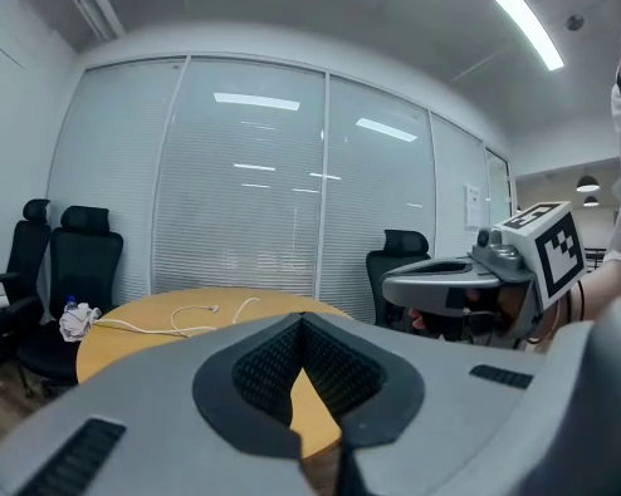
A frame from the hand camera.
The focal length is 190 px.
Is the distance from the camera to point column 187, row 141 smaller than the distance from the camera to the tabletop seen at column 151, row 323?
No.
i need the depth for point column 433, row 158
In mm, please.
1402 mm.
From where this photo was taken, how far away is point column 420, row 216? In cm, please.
140.8 cm.
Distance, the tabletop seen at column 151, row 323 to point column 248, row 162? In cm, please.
96.3 cm.
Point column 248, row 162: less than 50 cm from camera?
No.
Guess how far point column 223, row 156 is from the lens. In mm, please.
996 mm.
